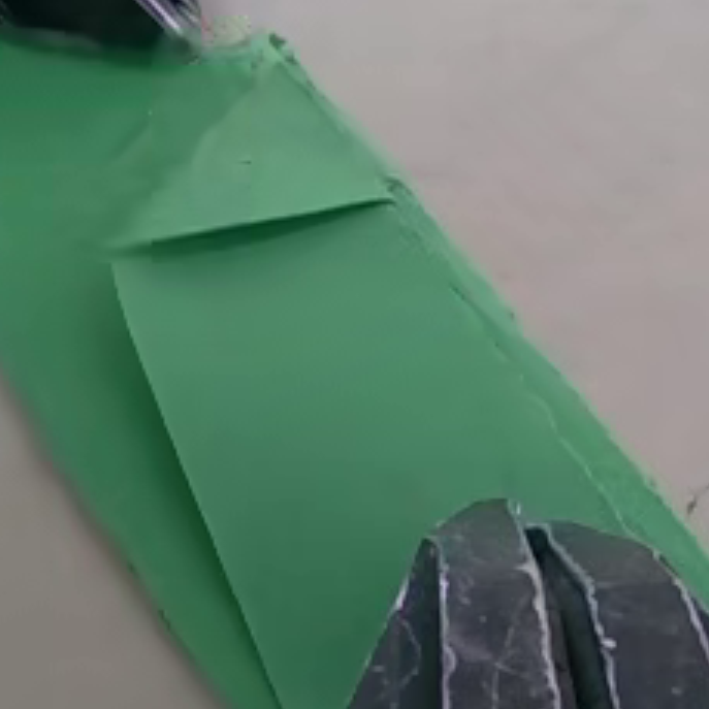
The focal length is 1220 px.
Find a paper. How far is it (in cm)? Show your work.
Pixel: (267, 373)
Edge pixels: (125, 554), (469, 266)
Apparent span = √((469 − 125)² + (554 − 266)²) = 449 px
True span ≈ 4.7 cm
Depth = focal length × true span ÷ apparent span = 1220 × 4.7 ÷ 449 = 12.8 cm
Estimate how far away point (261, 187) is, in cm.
13.9
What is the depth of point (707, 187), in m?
0.138
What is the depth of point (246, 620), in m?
0.109
